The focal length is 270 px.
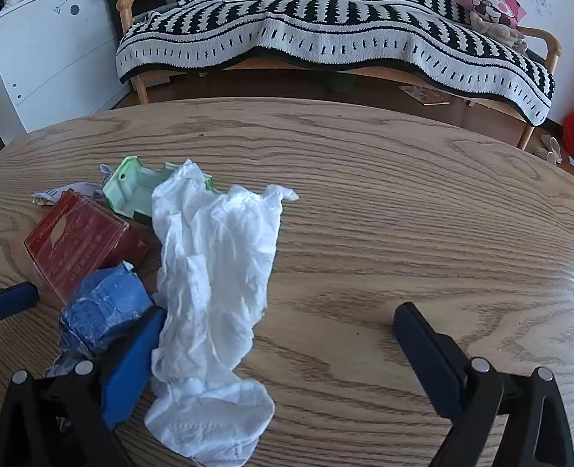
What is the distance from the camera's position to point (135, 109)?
9.78 inches

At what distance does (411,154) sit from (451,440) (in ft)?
0.616

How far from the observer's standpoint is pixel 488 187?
16.5cm

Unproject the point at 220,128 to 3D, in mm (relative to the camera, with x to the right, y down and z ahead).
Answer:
(-54, -86, 207)

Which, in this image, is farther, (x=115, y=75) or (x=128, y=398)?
(x=115, y=75)

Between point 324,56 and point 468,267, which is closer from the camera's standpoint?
point 468,267

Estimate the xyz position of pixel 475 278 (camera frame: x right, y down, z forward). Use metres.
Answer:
(0.105, 0.025, 0.124)

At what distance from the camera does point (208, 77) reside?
4.252 ft

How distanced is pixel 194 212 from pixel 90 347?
2.87 inches

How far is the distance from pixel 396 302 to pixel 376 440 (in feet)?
0.213

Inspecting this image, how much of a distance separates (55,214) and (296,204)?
156 mm

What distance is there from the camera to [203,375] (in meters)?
0.082

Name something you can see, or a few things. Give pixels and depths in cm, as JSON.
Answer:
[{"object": "white tissue", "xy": [215, 282], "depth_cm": 10.2}]

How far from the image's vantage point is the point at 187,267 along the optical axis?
0.327ft

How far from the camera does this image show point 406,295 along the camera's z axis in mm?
121

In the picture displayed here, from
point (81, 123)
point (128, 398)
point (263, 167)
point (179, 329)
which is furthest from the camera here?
point (81, 123)

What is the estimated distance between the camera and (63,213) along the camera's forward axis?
126 millimetres

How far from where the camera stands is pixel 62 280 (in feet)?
0.328
